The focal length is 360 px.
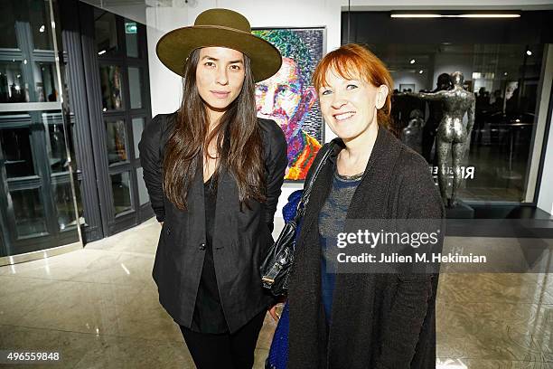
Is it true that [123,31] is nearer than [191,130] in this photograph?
No

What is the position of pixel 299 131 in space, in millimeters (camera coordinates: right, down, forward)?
(228, -523, 3588)

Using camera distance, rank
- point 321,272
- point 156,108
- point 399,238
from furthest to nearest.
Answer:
point 156,108 → point 321,272 → point 399,238

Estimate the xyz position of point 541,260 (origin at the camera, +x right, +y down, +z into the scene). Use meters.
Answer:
(2.47, 0.71, 3.37)

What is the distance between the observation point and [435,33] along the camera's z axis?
11.9 ft

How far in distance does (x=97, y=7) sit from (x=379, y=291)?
3.93 m

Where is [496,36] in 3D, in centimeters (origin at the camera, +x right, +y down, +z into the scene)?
(221, -149, 365)

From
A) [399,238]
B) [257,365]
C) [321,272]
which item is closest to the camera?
[399,238]

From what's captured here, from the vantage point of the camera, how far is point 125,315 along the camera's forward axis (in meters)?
2.59

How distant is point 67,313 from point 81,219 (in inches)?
57.6

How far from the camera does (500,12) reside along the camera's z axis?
345 centimetres

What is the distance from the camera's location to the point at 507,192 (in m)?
4.62

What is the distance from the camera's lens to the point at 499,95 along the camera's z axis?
4133 mm

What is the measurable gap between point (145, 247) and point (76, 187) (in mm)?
942

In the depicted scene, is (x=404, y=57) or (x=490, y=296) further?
(x=404, y=57)

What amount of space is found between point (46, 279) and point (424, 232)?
3.31 meters

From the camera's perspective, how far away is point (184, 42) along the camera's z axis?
1264 mm

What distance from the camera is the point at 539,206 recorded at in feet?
14.0

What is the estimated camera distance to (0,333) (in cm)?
240

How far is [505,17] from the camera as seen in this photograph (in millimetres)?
3488

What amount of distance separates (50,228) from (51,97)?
51.5 inches

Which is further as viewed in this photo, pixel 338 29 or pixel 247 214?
pixel 338 29

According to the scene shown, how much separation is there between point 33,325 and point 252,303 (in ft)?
6.59
